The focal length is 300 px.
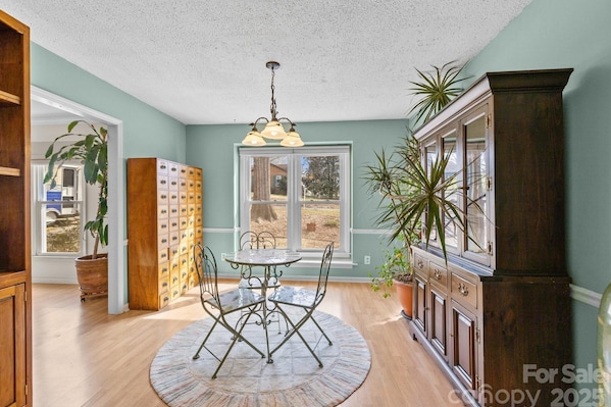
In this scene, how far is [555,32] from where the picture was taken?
176cm

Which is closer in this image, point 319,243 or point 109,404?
point 109,404

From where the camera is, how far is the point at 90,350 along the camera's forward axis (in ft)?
8.53

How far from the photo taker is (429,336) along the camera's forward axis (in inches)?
94.7

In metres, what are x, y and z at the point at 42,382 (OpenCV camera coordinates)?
(-1.89, 1.28, 2.14)

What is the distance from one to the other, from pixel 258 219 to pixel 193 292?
152 centimetres

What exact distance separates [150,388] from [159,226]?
1923 mm

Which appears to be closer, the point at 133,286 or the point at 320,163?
the point at 133,286

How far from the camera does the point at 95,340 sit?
2.79 meters

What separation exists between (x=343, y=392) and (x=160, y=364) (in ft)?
4.70

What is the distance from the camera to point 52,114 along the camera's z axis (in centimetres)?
422

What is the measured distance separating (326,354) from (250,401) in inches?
31.1

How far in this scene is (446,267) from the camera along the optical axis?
80.3 inches

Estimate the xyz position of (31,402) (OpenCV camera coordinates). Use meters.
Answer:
(-1.70, 1.24, 1.85)

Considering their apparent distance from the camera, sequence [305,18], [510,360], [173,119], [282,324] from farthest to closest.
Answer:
[173,119], [282,324], [305,18], [510,360]

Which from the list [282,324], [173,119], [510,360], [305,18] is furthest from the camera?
[173,119]

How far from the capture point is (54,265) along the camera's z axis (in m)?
4.73

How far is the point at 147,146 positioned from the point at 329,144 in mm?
2634

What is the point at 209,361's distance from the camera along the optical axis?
2384 mm

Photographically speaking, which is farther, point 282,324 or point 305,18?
point 282,324

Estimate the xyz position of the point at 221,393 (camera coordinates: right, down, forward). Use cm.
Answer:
(-56, 126, 199)

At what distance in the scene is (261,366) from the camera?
7.54ft

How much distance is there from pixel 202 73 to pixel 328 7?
152 centimetres
